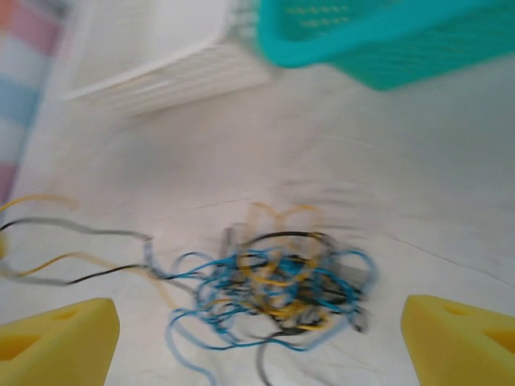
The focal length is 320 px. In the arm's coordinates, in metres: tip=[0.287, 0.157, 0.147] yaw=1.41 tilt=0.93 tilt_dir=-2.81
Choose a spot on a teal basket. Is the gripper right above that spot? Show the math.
Teal basket: pixel (358, 43)
Spot straight below the gripper: (374, 306)
Gap right in the image ≈ 0.033 m, ignoring height (the point only appears left of the landing spot because of the viewpoint)
Gap up in the image ≈ 0.109 m
Image right, in the arm's axes = (cos(yaw), sin(yaw)) = (cos(1.41), sin(1.41)) = (0.160, 0.987)
Image up, in the arm's axes = (-sin(yaw), cos(yaw)) = (-0.987, 0.160)
Move = gap right · image right + gap up · image up = 0.033 · (0.160, 0.987) + 0.109 · (-0.987, 0.160) = (-0.102, 0.050) m
Target = tip + move = (0.287, 0.157) + (-0.102, 0.050) = (0.185, 0.207) m
Length of the move = √((-0.102)² + 0.050²) = 0.114 m
Lined up (within 0.02 m)? 0.114 ≥ 0.02, so no
